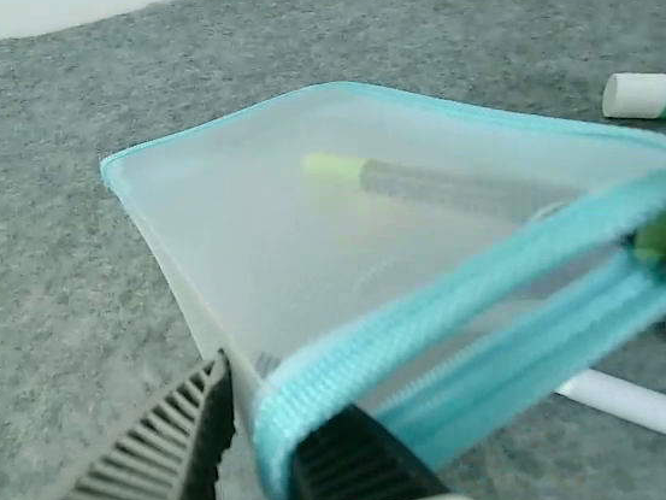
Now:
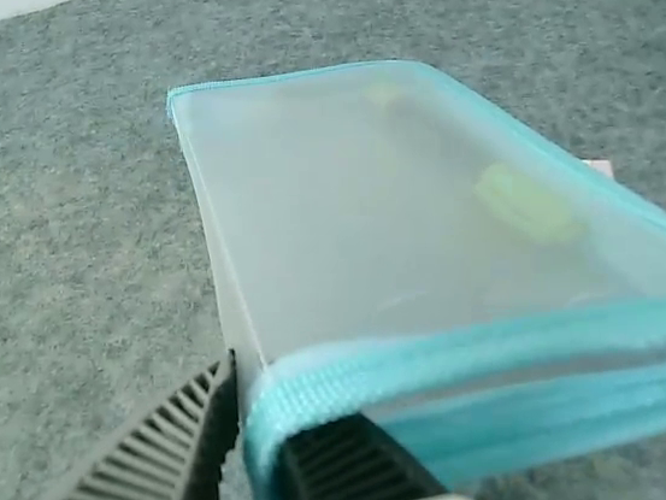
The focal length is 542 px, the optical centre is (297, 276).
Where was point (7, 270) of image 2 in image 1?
out of view
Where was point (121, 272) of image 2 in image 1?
[29, 321]
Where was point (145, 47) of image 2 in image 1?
[56, 93]
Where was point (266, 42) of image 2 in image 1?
[178, 85]
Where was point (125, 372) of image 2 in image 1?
[34, 424]
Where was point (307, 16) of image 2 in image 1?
[217, 59]
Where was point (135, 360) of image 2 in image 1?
[44, 411]
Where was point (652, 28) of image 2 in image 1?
[531, 63]
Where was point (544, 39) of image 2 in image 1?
[437, 76]
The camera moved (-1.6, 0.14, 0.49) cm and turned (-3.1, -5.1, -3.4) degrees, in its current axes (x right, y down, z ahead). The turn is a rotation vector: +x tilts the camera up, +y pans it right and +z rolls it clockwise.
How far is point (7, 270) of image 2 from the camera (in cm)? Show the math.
Same point in image 1: out of view, so can't triangulate
Estimated depth ≈ 23.6 cm
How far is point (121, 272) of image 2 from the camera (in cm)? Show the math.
Same point in image 1: (29, 321)
Lens distortion: small
Corrected for the turn = (29, 321) rotated by (3.1, 5.1, 3.4) degrees = (86, 276)
Shift in x = 86 − 121 = -35 px
Pixels from centre = 86 − 297 = -211 px
Depth = (focal length × move right − pixels from centre × move ahead) ÷ shift = (542 × (-1.6) − (-211) × 0.49) ÷ (-35) = (-867.2 − (-103.39)) ÷ (-35) = -763.81 ÷ (-35) = 21.8 cm
